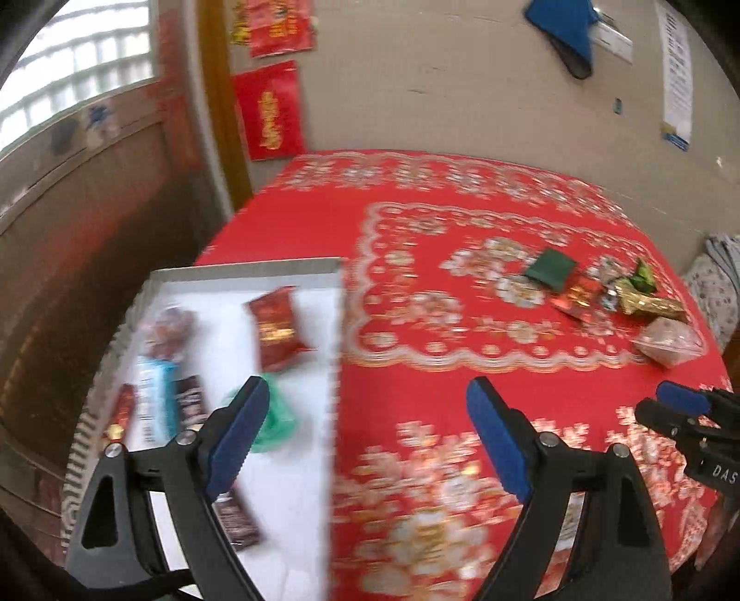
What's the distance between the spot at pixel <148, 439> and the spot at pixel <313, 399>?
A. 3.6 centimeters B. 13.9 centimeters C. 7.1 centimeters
B.
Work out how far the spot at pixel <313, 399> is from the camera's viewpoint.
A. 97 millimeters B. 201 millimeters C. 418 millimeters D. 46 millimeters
B.
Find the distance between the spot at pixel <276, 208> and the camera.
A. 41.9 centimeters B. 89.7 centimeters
A.
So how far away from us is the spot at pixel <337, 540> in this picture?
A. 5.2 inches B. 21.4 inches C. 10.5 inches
A.
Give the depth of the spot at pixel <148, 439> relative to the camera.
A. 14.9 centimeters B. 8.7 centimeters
A.
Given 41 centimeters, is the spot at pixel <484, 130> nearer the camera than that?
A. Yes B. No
B.
